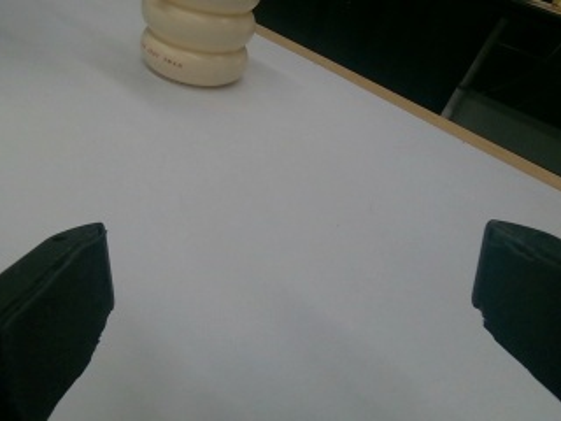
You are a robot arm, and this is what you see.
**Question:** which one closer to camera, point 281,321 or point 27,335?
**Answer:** point 27,335

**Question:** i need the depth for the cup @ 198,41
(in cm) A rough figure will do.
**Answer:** 32 centimetres

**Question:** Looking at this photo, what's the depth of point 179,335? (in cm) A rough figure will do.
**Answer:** 17 centimetres

